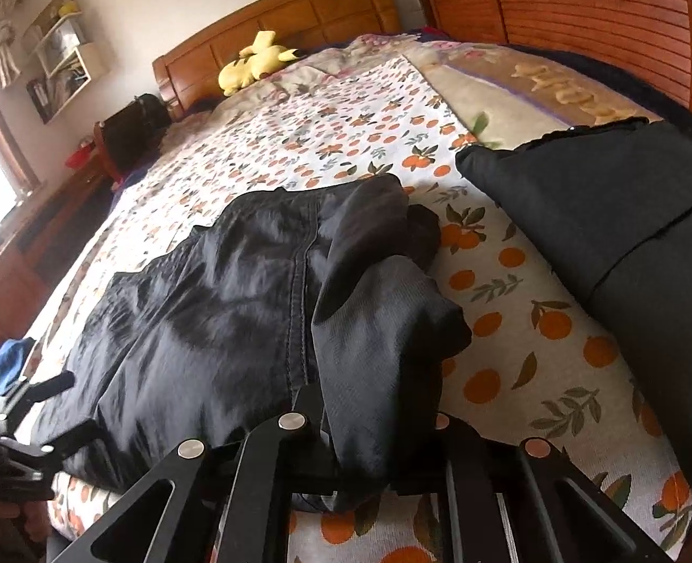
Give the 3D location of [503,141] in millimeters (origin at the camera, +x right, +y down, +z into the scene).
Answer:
(185, -166, 332)

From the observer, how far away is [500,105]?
1.249 ft

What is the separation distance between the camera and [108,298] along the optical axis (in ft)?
1.304

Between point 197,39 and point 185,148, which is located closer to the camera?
point 185,148

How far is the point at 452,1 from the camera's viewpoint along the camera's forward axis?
915 mm

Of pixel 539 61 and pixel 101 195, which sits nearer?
pixel 539 61

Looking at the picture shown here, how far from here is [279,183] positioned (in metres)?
0.509

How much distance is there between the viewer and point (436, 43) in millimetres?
738

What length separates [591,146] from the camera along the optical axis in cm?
17.3

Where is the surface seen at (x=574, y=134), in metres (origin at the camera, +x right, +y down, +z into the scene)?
(0.180, -0.117, 0.195)

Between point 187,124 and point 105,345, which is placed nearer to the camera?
point 105,345

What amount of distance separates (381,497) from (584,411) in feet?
0.342

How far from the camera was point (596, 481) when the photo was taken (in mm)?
89

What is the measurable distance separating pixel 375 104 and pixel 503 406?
25.76 inches

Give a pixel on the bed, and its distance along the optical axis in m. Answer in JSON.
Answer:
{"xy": [514, 372], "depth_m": 0.153}

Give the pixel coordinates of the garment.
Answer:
(204,307)

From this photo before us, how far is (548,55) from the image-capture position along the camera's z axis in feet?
1.458

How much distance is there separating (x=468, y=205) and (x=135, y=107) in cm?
182.6

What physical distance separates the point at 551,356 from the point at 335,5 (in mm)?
2018
